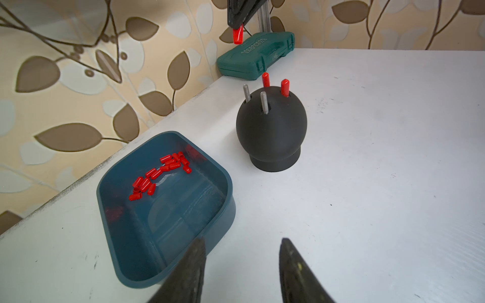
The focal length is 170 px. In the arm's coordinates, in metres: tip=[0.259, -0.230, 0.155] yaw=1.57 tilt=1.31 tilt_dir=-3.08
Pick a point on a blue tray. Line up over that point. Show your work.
Blue tray: pixel (152, 226)
Spot straight below the gripper: (272, 297)
Error right in the image ≈ -0.194 m
Error up in the image ≈ 0.097 m
Image right, in the arm's axes = (cos(yaw), sin(yaw)) = (cos(1.57), sin(1.57)) = (0.001, 1.000)
Image up, in the arm's axes = (-sin(yaw), cos(yaw)) = (-1.000, 0.001)
Move = error right · image right + error up · image up = -0.194 · (0.001, 1.000) + 0.097 · (-1.000, 0.001) = (-0.097, -0.194) m
Goal = tip + move = (0.259, -0.230) + (-0.097, -0.194) = (0.162, -0.424) m
Distance to move = √((-0.097)² + (-0.194)²) = 0.217 m
Lined up to begin with (within 0.02 m)? 0.217 ≥ 0.02, so no
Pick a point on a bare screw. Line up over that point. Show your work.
Bare screw: pixel (263, 93)
Spot straight below the gripper: (272, 297)
Error right in the image ≈ 0.029 m (as if seen from straight overhead; perspective puts the point's pixel left of the landing spot)
Error up in the image ≈ 0.177 m
Image right, in the arm's axes = (cos(yaw), sin(yaw)) = (cos(1.57), sin(1.57)) = (0.001, 1.000)
Image up, in the arm's axes = (-sin(yaw), cos(yaw)) = (-1.000, 0.001)
Move = error right · image right + error up · image up = 0.029 · (0.001, 1.000) + 0.177 · (-1.000, 0.001) = (-0.177, 0.029) m
Goal = tip + move = (0.259, -0.230) + (-0.177, 0.029) = (0.082, -0.201) m
Distance to move = √((-0.177)² + 0.029²) = 0.179 m
Lined up to begin with (within 0.02 m)? 0.179 ≥ 0.02, so no
